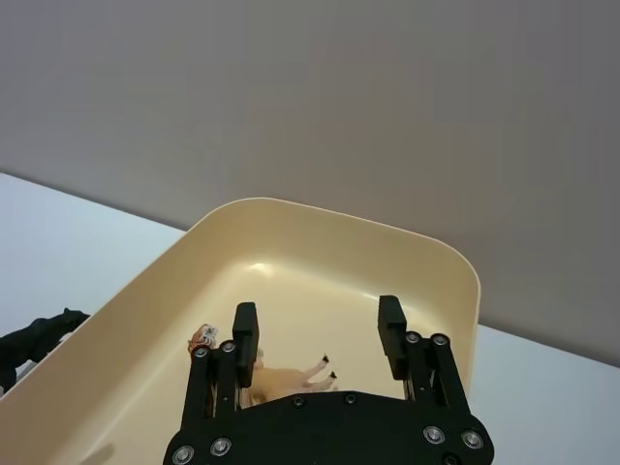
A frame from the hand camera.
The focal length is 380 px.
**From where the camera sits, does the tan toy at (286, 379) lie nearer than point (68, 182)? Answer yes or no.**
Yes.

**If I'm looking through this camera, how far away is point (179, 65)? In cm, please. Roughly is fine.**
It's 32 centimetres away.

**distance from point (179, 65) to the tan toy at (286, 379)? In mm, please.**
Looks like 276 millimetres.

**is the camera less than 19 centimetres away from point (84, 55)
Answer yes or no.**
No.

